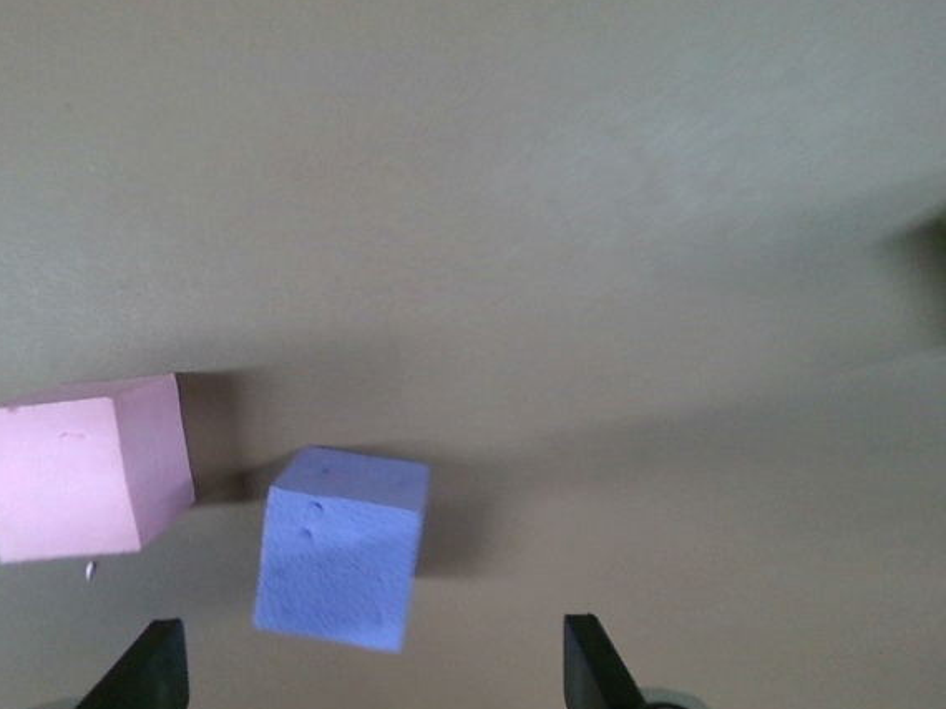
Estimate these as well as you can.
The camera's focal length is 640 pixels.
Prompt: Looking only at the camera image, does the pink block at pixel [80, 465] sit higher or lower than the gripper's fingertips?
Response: higher

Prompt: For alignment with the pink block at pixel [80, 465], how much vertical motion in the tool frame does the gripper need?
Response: 0.02 m up

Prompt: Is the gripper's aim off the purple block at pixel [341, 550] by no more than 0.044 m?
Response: yep

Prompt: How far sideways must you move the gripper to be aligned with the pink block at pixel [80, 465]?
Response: 0.12 m left

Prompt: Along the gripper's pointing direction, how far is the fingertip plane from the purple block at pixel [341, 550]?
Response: about 0.07 m

